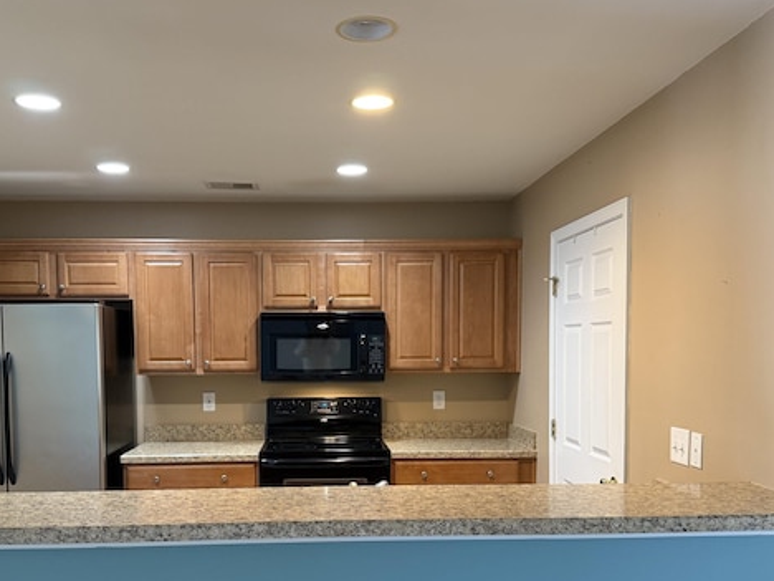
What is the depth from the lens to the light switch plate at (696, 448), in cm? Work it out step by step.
Edges: (696, 431), (695, 469)
Real size across the line of sight: about 12.1 cm
Apparent size = sqrt((696 - 695)^2 + (469 - 431)^2) = 38 px
Focal length: about 630 px
Distance = focal length * real size / apparent size = 630 * 12.1 / 38 = 200.6 cm
